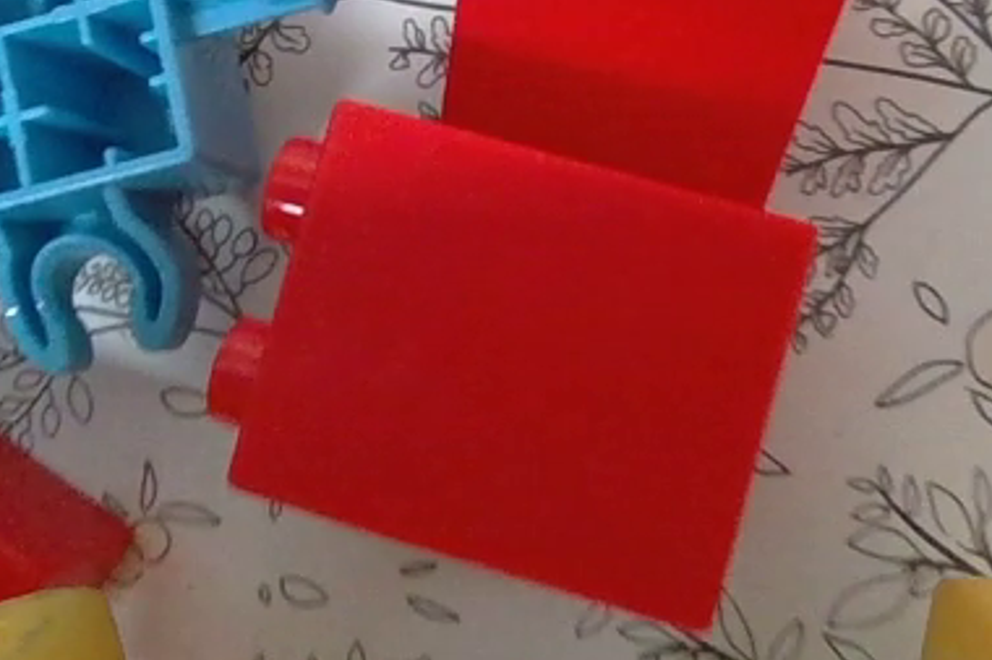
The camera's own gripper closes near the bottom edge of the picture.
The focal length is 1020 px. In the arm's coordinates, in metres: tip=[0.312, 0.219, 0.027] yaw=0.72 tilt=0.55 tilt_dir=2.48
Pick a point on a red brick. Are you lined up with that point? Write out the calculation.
Red brick: at (518, 363)
Spot straight below the gripper: (537, 598)
Error right in the image ~ 0.002 m
Error up in the image ~ 0.025 m
Image right, in the arm's axes = (cos(yaw), sin(yaw)) = (cos(0.72), sin(0.72)) = (0.752, 0.659)
Image up, in the arm's axes = (-sin(yaw), cos(yaw)) = (-0.659, 0.752)
Move = error right * image right + error up * image up = 0.002 * (0.752, 0.659) + 0.025 * (-0.659, 0.752) = (-0.015, 0.020) m
New position = tip + move = (0.312, 0.219) + (-0.015, 0.020) = (0.297, 0.239) m
Length of the move = sqrt((-0.015)**2 + 0.020**2) = 0.025 m
Lined up (within 0.02 m)? 0.025 >= 0.02, so no
